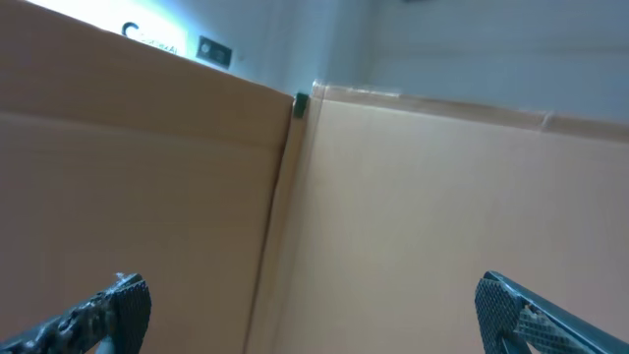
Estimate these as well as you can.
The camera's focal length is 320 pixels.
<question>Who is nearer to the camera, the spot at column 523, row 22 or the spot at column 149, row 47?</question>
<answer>spot at column 149, row 47</answer>
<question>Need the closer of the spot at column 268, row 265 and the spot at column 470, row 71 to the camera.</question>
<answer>spot at column 268, row 265</answer>
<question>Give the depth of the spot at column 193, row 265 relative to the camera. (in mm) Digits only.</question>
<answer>676</answer>
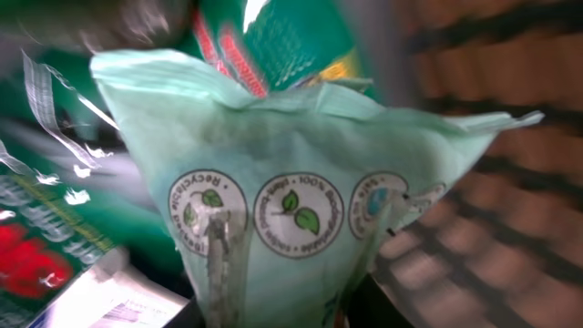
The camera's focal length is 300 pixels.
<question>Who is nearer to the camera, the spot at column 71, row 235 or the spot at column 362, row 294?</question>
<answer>spot at column 362, row 294</answer>
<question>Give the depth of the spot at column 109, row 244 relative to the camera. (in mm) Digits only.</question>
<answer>166</answer>
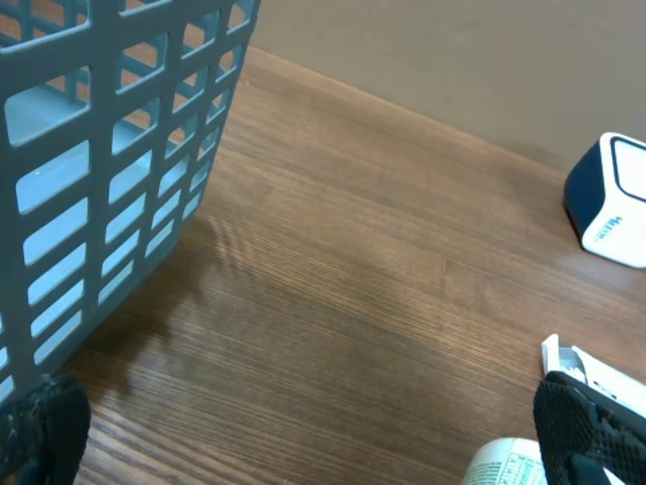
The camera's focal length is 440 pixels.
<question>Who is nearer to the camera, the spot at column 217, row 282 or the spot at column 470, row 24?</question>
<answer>spot at column 217, row 282</answer>
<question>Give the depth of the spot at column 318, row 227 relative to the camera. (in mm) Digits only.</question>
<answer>359</answer>
